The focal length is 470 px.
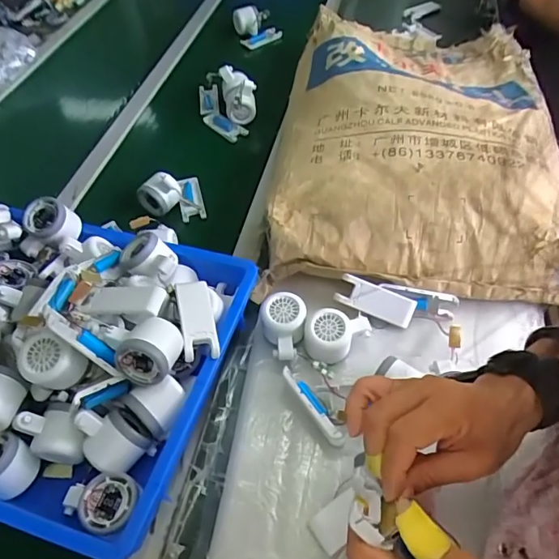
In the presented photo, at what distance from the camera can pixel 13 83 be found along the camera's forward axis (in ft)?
3.55

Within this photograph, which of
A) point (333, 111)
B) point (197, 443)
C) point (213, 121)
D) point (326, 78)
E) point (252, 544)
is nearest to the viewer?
point (252, 544)

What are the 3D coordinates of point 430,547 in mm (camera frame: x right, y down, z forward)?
(84, 149, 262)

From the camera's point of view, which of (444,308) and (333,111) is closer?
(444,308)

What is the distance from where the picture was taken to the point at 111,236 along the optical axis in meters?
0.67

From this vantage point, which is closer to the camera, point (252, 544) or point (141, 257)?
point (252, 544)

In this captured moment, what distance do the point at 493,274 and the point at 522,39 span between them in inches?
27.77

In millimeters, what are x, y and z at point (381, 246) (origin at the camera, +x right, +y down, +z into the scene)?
(134, -43, 617)

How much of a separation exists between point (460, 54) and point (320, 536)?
1.01 metres

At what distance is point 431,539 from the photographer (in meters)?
0.26

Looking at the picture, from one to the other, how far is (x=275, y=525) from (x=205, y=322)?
0.23 m

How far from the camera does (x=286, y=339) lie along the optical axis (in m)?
0.58

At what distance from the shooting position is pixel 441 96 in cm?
76.0

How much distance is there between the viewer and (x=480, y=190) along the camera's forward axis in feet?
2.05

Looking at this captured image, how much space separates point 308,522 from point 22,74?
1.13 metres

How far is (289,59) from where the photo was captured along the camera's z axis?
3.655 ft

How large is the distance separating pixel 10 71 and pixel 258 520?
1.10m

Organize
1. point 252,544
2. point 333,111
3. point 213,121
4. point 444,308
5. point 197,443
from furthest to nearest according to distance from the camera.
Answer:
point 213,121 → point 333,111 → point 444,308 → point 197,443 → point 252,544

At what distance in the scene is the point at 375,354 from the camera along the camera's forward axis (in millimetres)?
599

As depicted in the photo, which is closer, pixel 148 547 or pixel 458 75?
pixel 148 547

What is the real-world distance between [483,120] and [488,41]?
0.46 meters

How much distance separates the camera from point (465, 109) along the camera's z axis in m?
0.74

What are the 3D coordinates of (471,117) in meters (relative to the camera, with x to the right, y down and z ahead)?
(0.298, -0.251, 0.729)
